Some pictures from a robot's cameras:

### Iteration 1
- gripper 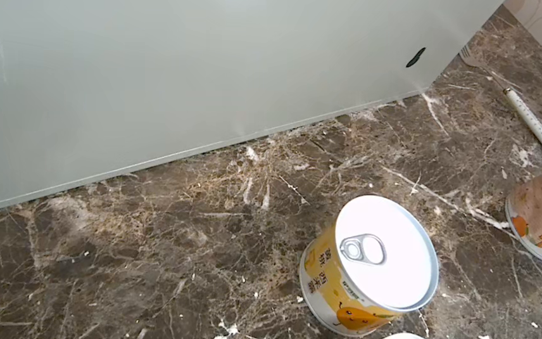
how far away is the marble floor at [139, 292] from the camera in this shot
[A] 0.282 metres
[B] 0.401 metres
[A] 0.282 metres
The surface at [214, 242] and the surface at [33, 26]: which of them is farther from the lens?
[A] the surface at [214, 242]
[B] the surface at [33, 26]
[A] the surface at [214, 242]
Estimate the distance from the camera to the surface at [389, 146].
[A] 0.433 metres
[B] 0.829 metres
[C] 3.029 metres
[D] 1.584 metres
[A] 0.433 metres
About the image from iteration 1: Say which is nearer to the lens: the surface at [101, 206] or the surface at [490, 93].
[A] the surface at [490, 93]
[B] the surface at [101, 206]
[B] the surface at [101, 206]
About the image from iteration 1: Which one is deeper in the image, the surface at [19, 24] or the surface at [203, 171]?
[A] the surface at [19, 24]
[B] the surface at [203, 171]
[B] the surface at [203, 171]

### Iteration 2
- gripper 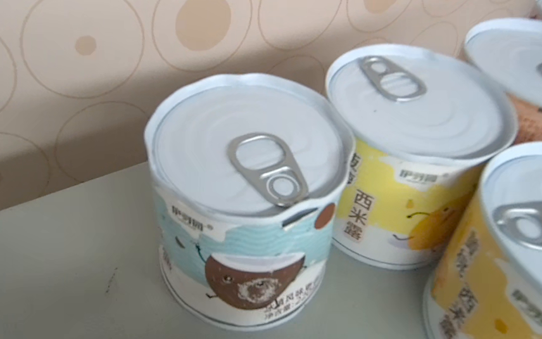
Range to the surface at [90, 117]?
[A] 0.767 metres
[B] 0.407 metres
[B] 0.407 metres
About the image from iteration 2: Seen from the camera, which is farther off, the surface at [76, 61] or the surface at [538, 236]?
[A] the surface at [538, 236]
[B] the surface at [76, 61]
[B] the surface at [76, 61]
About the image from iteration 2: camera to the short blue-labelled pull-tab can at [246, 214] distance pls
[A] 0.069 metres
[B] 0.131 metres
[B] 0.131 metres
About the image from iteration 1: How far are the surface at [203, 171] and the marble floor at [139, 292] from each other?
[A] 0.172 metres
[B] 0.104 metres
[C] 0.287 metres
[B] 0.104 metres
